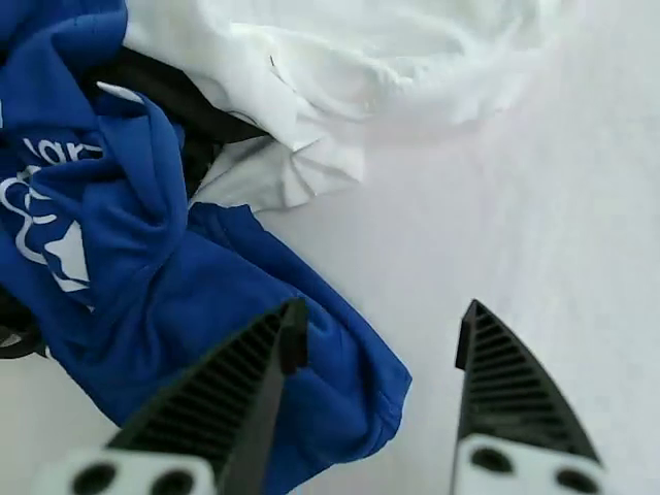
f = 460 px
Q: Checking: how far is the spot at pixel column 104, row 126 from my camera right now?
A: The camera is 0.181 meters from the spot at pixel column 104, row 126.
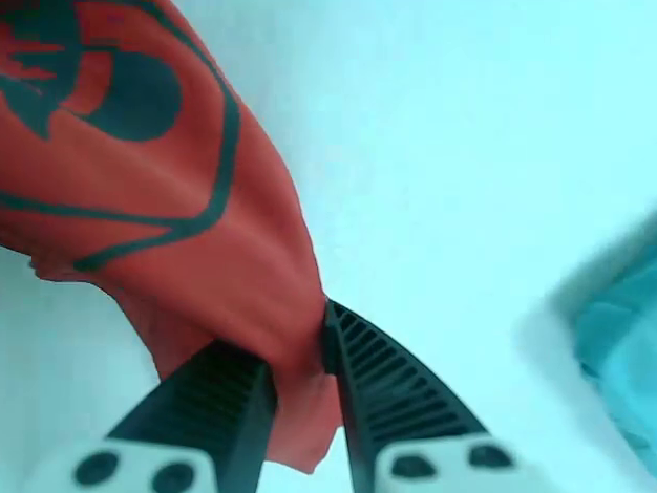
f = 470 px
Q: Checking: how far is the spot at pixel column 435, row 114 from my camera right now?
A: The camera is 0.198 meters from the spot at pixel column 435, row 114.
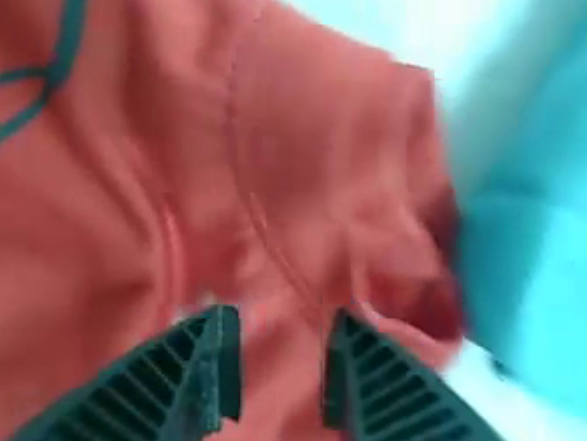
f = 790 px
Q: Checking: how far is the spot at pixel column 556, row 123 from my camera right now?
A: The camera is 0.142 meters from the spot at pixel column 556, row 123.
